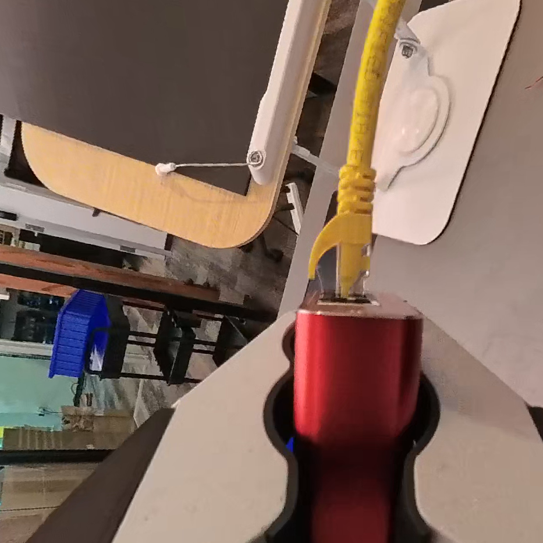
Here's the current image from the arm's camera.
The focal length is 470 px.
The surface at column 450, row 210 — depth in inches? Reply in plain English.
From the lens, the surface at column 450, row 210 is about 16.6 in away.
Give the depth of the surface at column 436, row 111 relative to the camera. Report lengths in inches. Reply in plain English.
The surface at column 436, row 111 sits 18.2 in from the camera.
Let me know whether the surface at column 33, row 180 is farther from the camera than 37 in.
Yes.
